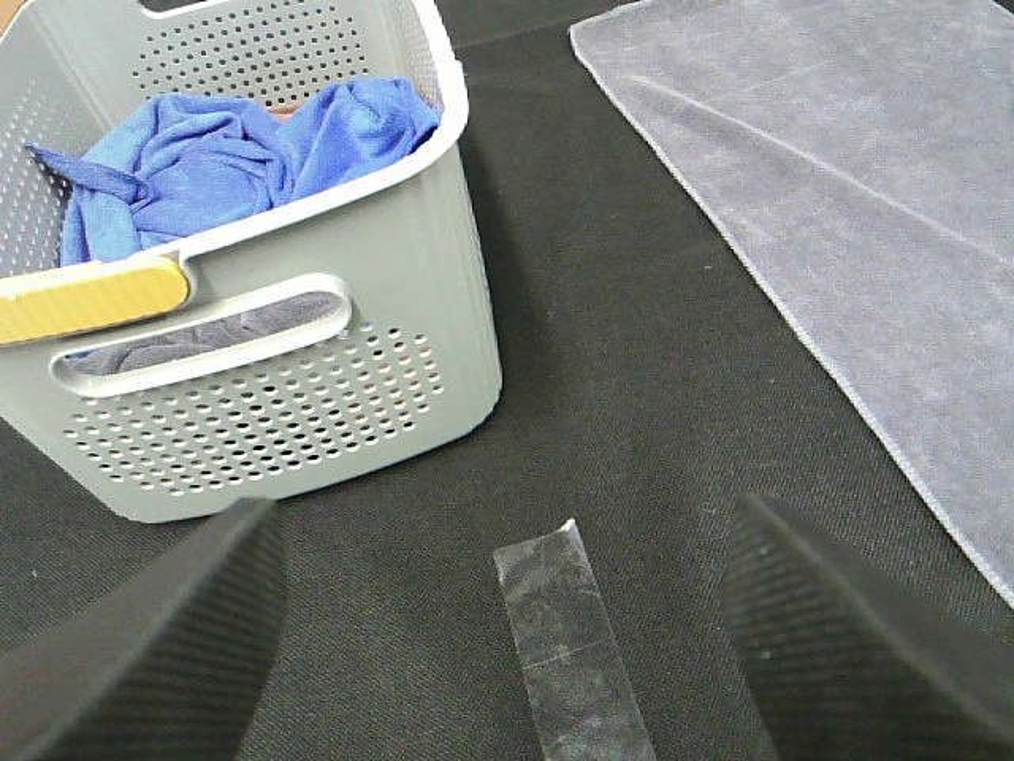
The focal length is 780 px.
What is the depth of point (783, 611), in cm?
10.1
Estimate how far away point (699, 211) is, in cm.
53.7
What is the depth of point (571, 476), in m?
0.418
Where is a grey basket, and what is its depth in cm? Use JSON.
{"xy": [322, 403], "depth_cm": 37.5}
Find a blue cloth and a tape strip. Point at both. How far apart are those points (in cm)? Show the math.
Blue cloth: pixel (192, 165), depth: about 51.6 cm
Tape strip: pixel (582, 698), depth: about 34.5 cm
Offset across the image: about 36.2 cm
Depth offset = 51.6 - 34.5 = 17.1 cm
Distance = sqrt(offset across the image^2 + depth offset^2) = sqrt(36.2^2 + 17.1^2) = 40.0 cm
